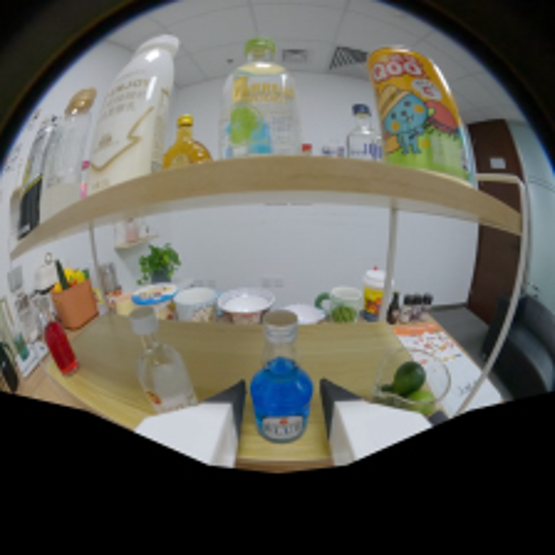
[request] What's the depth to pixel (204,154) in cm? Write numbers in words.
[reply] Eighteen centimetres
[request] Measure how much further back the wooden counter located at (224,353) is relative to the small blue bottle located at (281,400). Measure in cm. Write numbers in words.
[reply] Twelve centimetres
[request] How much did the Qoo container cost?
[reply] I can't tell its price from the photo.
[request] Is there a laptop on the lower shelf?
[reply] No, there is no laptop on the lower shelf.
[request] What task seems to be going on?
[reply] The gripper seems to be picking up or placing a bottle of blue liquid on the wooden surface.
